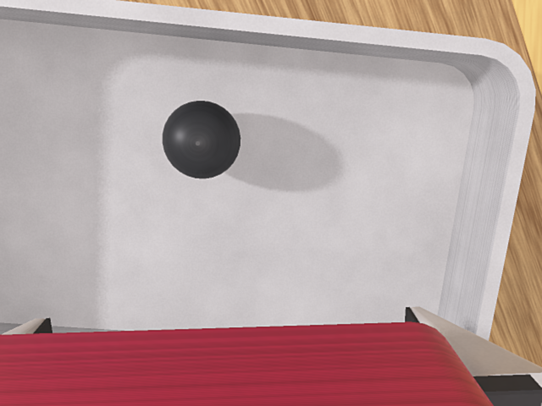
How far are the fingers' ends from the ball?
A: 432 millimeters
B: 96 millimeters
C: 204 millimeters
B
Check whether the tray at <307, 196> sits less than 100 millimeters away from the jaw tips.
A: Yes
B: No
B
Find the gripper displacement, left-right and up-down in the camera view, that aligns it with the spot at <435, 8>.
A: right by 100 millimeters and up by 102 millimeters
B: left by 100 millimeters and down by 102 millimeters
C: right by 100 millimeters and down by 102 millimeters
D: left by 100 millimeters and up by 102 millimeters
A
